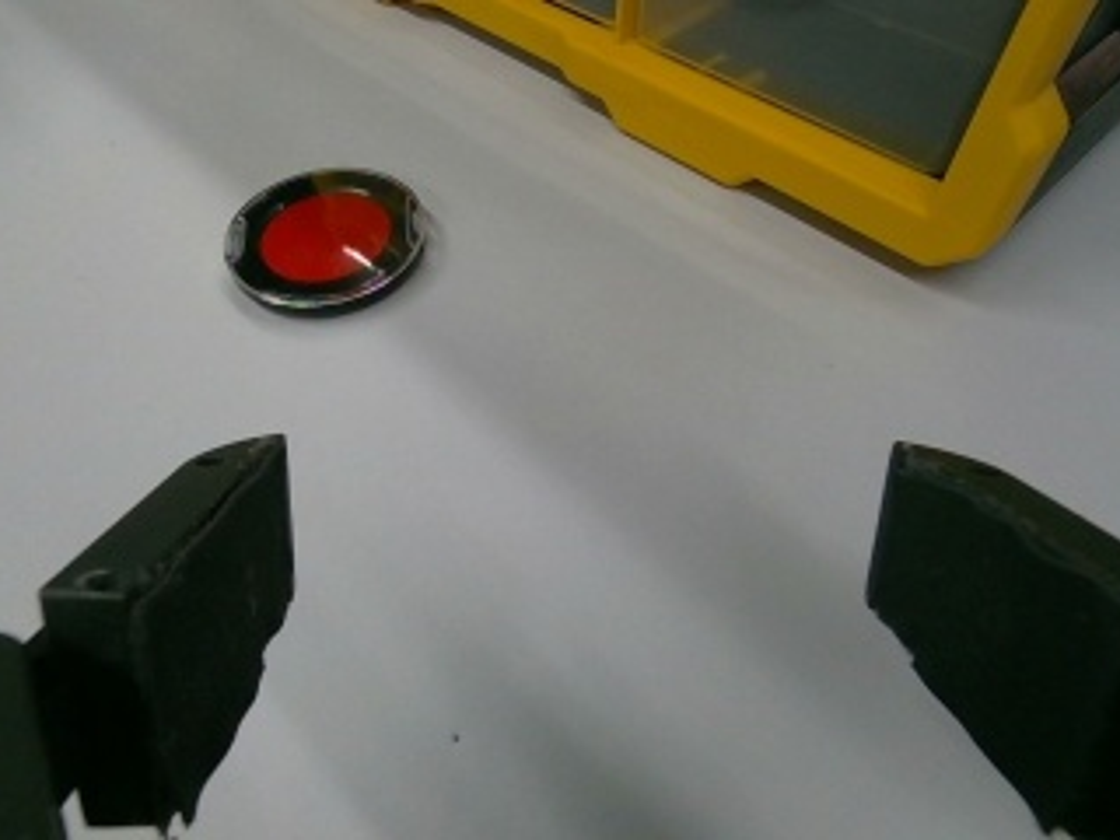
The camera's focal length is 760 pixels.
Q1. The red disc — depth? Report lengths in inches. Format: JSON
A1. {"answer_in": 9.2}

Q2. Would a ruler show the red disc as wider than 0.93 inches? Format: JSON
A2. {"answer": true}

